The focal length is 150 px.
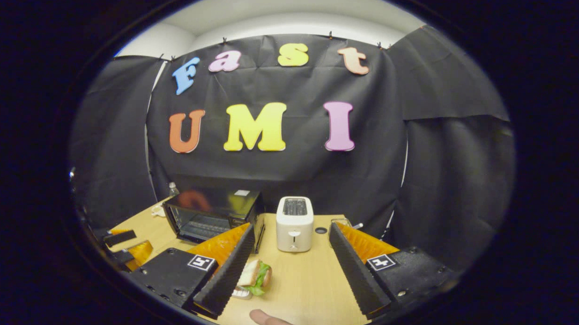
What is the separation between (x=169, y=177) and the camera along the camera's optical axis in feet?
2.79

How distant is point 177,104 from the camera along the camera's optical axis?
0.78 meters

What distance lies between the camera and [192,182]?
82.7 cm

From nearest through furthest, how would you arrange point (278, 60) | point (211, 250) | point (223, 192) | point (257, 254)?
point (211, 250) → point (257, 254) → point (223, 192) → point (278, 60)

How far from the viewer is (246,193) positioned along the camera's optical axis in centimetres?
56.9

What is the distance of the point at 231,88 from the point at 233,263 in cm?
97.5

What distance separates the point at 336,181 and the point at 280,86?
0.70 m

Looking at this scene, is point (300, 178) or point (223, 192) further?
point (300, 178)

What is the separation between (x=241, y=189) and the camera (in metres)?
0.85

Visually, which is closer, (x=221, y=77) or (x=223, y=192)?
(x=223, y=192)

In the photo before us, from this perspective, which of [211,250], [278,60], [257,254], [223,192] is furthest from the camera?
[278,60]

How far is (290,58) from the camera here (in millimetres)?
728

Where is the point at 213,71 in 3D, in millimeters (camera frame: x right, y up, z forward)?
(-511, 711, 741)

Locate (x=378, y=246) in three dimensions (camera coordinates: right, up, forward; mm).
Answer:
(66, -70, 79)

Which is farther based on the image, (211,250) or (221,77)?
(221,77)

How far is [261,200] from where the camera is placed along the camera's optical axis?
602mm

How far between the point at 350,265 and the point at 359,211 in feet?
2.98

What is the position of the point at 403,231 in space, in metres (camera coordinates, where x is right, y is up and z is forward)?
(0.710, -0.475, 0.634)

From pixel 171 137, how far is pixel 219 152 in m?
0.45

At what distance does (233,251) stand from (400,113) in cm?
106.2

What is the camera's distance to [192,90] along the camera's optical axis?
0.76 m

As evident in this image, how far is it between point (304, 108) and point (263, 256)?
2.686 ft

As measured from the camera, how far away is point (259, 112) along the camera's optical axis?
0.80m
